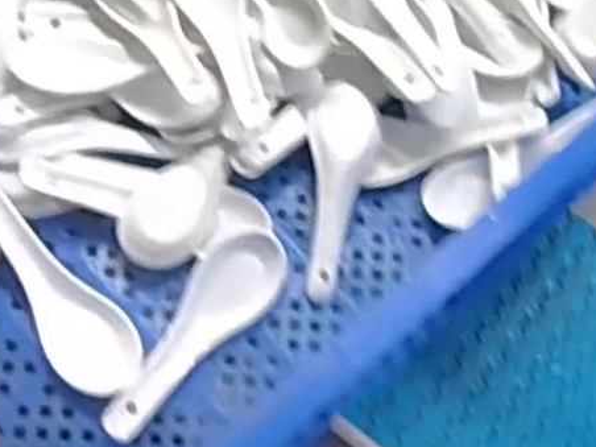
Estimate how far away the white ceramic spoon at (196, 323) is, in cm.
45.9
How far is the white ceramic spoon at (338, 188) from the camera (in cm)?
49.7
